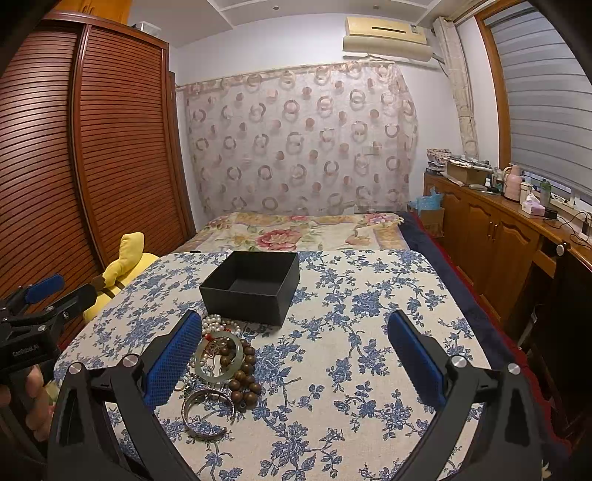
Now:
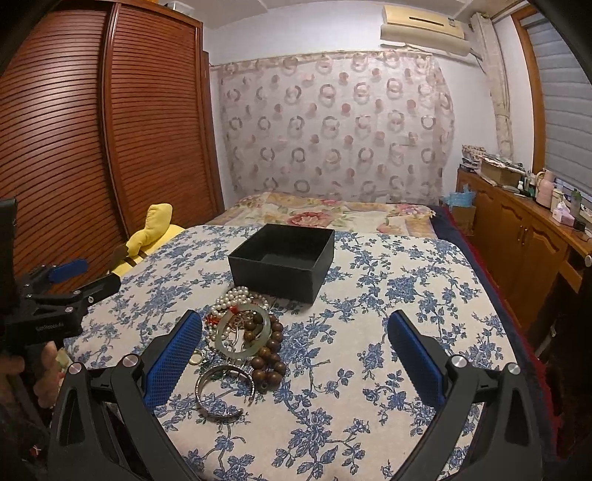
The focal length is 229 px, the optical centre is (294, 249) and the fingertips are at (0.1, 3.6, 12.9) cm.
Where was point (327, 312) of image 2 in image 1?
[295, 333]
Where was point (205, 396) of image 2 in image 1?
[191, 418]
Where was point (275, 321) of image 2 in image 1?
[247, 346]
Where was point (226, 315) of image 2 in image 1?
[202, 343]
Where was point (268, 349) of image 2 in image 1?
[242, 372]
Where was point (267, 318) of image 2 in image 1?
[239, 344]
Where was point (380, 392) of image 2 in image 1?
[350, 402]
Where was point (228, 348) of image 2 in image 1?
[207, 373]
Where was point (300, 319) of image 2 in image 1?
[271, 341]
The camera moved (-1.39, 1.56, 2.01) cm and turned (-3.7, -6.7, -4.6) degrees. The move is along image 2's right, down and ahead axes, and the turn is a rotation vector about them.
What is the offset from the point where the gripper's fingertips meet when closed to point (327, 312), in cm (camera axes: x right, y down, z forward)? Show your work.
Match in image 1: (295, 333)
Lens distortion: too large to triangulate
Estimated depth ≈ 28.9 cm
Right of the camera ≈ 4.3 cm
Down from the camera ≈ 8.3 cm
From the fingertips = (right, down, depth) - fingertips = (4.3, 8.3, 28.9) - (0.1, 3.6, 12.9) = (4.2, 4.7, 16.0) cm
Between the fingers? no
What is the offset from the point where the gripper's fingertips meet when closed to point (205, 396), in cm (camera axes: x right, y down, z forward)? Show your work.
Match in image 1: (191, 418)
Lens distortion: too large to triangulate
Estimated depth ≈ 18.6 cm
Right of the camera ≈ -9.2 cm
Down from the camera ≈ 15.1 cm
From the fingertips = (right, down, depth) - fingertips = (-9.2, 15.1, 18.6) - (0.1, 3.6, 12.9) = (-9.3, 11.5, 5.7) cm
Between the fingers? no
